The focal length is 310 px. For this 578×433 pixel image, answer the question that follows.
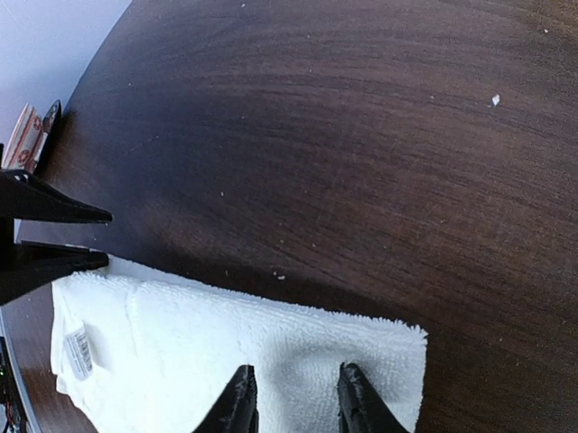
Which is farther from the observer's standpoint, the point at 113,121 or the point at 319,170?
the point at 113,121

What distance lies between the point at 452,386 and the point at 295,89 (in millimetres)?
146

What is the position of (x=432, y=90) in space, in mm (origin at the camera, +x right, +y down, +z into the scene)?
(58, -51, 111)

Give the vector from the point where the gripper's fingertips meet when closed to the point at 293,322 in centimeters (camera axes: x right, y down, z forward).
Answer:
(-0.2, -1.8, 0.8)

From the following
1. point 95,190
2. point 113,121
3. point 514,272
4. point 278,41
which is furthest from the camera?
point 113,121

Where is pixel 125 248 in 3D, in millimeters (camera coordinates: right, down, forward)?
(-112, 23, 182)

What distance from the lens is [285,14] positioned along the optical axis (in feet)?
0.562

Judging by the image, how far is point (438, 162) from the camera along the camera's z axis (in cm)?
10.3

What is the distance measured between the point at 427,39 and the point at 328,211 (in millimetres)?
95

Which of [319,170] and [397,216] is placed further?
[319,170]

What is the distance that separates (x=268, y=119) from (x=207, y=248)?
7.1cm

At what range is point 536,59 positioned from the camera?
9.0 centimetres

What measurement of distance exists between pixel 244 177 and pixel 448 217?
0.093 metres

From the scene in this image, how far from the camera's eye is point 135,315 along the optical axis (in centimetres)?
12.8

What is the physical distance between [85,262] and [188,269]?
2.69 inches

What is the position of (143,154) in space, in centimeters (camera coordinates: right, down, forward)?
(-10.9, -4.3, 20.1)

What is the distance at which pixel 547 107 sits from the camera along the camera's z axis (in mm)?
85

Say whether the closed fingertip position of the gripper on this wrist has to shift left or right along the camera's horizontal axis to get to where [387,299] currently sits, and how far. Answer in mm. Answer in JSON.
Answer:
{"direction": "right", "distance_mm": 31}

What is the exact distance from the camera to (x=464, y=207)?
9.5 centimetres

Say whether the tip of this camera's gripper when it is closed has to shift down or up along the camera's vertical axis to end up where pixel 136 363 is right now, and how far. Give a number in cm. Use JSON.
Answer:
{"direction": "down", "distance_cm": 2.3}

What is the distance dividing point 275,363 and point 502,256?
86mm

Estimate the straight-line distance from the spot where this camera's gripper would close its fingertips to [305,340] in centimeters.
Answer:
1.3

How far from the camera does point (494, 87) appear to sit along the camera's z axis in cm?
9.8

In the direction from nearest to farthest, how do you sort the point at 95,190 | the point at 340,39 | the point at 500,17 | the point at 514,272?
the point at 514,272 → the point at 500,17 → the point at 340,39 → the point at 95,190

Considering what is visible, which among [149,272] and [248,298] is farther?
[149,272]

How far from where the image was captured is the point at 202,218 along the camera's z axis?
0.152 meters

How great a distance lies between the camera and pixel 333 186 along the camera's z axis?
121mm
